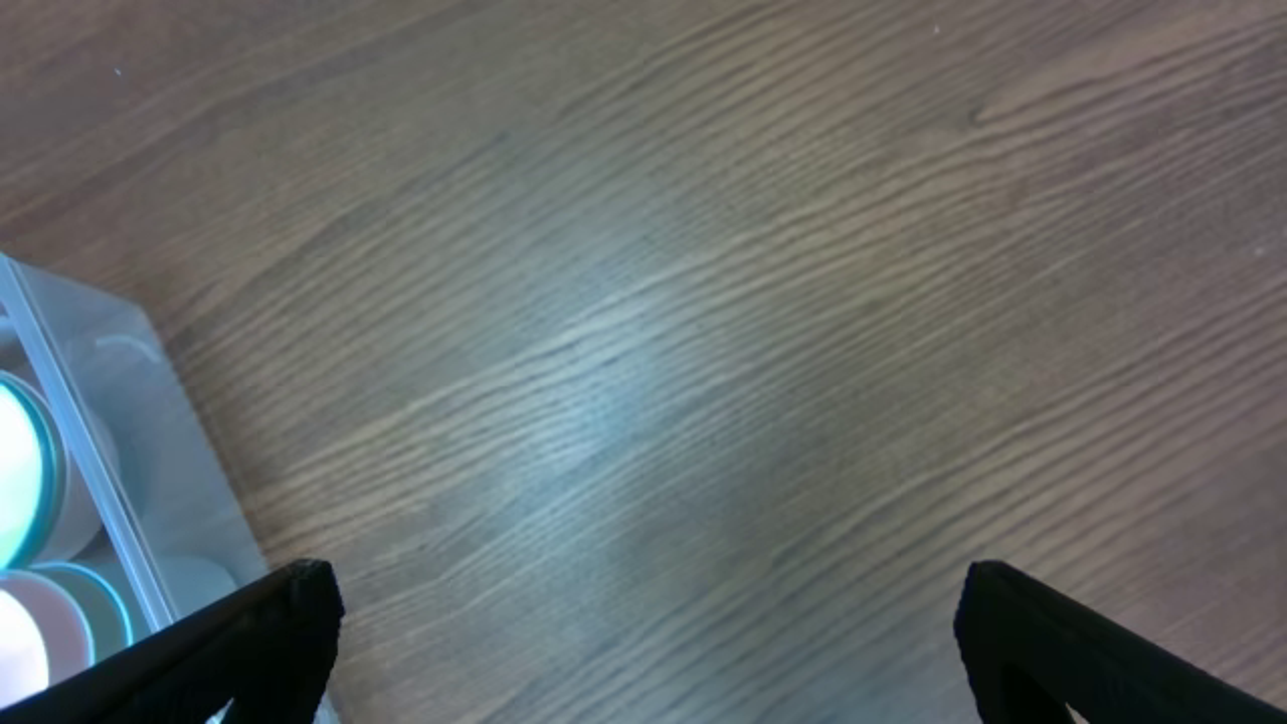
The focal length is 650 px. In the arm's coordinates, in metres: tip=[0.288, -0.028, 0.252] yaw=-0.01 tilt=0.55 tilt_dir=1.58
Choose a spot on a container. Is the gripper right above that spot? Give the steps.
Container: at (91, 435)
Where the gripper would land: (642, 480)
Error right in the image ≈ -0.231 m
Error up in the image ≈ 0.021 m
Image right, in the arm's axes = (cos(yaw), sin(yaw)) = (cos(-0.01), sin(-0.01)) = (1.000, -0.010)
Image up, in the arm's axes = (-sin(yaw), cos(yaw)) = (0.010, 1.000)
Move = error right × image right + error up × image up = -0.231 × (1.000, -0.010) + 0.021 × (0.010, 1.000) = (-0.231, 0.023) m
Goal = tip + move = (0.288, -0.028) + (-0.231, 0.023) = (0.057, -0.005) m
Distance to move = √((-0.231)² + 0.023²) = 0.232 m
Lined up (within 0.02 m)? 0.232 ≥ 0.02, so no
